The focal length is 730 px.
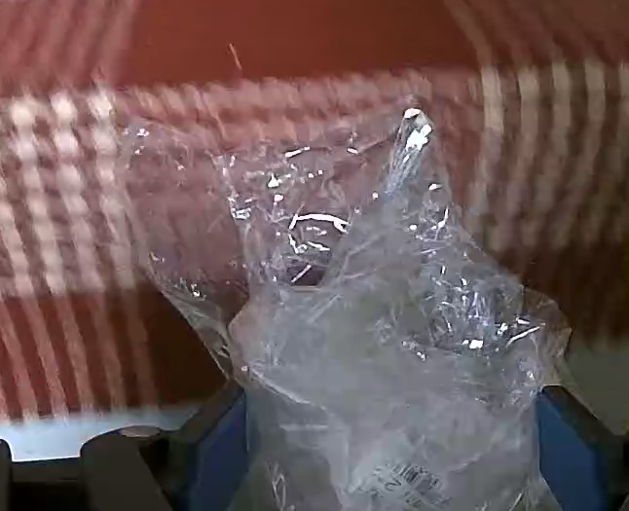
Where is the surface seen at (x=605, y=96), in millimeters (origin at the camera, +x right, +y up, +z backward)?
(102, 56, -238)

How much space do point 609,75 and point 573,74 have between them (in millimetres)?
15

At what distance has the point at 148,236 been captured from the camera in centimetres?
24.4

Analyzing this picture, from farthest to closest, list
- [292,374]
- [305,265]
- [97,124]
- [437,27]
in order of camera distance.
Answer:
[437,27]
[97,124]
[305,265]
[292,374]

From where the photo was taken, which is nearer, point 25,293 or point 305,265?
point 305,265

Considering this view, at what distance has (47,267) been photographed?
24.7 cm

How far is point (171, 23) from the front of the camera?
24.8 cm

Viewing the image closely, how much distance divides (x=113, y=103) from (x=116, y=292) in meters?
0.074

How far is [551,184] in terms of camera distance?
0.839 ft

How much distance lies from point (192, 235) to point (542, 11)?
156 millimetres

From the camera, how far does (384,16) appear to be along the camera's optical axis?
0.256 meters

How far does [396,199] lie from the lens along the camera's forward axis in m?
0.190

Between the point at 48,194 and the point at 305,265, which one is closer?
the point at 305,265

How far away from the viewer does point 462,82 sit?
0.759ft

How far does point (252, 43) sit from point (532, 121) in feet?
0.327

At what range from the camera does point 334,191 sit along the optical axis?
192 millimetres

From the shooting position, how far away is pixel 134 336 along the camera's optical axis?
27.8 centimetres

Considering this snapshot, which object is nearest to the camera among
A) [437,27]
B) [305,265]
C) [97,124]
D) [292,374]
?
[292,374]

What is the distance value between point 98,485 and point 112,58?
179 mm

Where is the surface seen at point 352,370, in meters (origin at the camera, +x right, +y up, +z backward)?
(0.008, -0.024, -0.149)

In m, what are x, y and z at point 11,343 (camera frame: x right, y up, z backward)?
(-0.121, -0.035, -0.270)

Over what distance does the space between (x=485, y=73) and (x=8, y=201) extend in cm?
16.5
